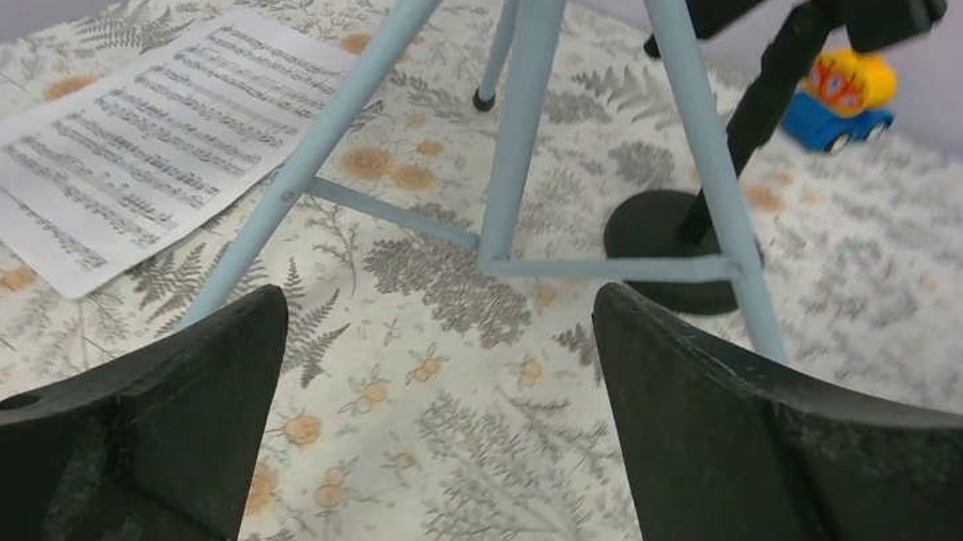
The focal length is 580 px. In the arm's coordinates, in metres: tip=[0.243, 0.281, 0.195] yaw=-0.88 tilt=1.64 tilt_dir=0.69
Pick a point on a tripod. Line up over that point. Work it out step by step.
Tripod: at (537, 58)
Where the gripper would land: (419, 529)
Offset right in the picture ≈ 0.044 m
Offset up in the picture ≈ 0.139 m
Picture right, in the arm's axes = (cos(yaw), sin(yaw)) = (cos(-0.88), sin(-0.88)) = (0.637, -0.771)
Picture up, in the arm's axes = (-sin(yaw), cos(yaw)) = (0.771, 0.637)
Move = offset right × picture right + offset up × picture up = 0.044 × (0.637, -0.771) + 0.139 × (0.771, 0.637) = (0.135, 0.055) m
Goal = tip + move = (0.243, 0.281) + (0.135, 0.055) = (0.378, 0.336) m
Distance to move = √(0.135² + 0.055²) = 0.146 m
Lined up before the move (within 0.02 m)? 0.146 ≥ 0.02, so no
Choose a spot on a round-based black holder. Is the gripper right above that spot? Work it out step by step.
Round-based black holder: at (643, 225)
Where the gripper would land: (419, 529)
Offset right in the picture ≈ 0.156 m
Offset up in the picture ≈ 0.199 m
Picture right, in the arm's axes = (cos(yaw), sin(yaw)) = (cos(-0.88), sin(-0.88)) = (0.637, -0.771)
Picture up, in the arm's axes = (-sin(yaw), cos(yaw)) = (0.771, 0.637)
Move = offset right × picture right + offset up × picture up = 0.156 × (0.637, -0.771) + 0.199 × (0.771, 0.637) = (0.253, 0.006) m
Goal = tip + move = (0.243, 0.281) + (0.253, 0.006) = (0.496, 0.287) m
Distance to move = √(0.253² + 0.006²) = 0.253 m
Lined up (within 0.02 m)? 0.253 ≥ 0.02, so no
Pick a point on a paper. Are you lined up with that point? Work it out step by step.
Paper: at (99, 176)
Where the gripper would land: (419, 529)
Offset right in the picture ≈ -0.250 m
Offset up in the picture ≈ 0.243 m
Picture right, in the arm's axes = (cos(yaw), sin(yaw)) = (cos(-0.88), sin(-0.88)) = (0.637, -0.771)
Picture up, in the arm's axes = (-sin(yaw), cos(yaw)) = (0.771, 0.637)
Move = offset right × picture right + offset up × picture up = -0.250 × (0.637, -0.771) + 0.243 × (0.771, 0.637) = (0.028, 0.348) m
Goal = tip + move = (0.243, 0.281) + (0.028, 0.348) = (0.271, 0.629) m
Distance to move = √(0.028² + 0.348²) = 0.349 m
Lined up (within 0.02 m)? 0.349 ≥ 0.02, so no
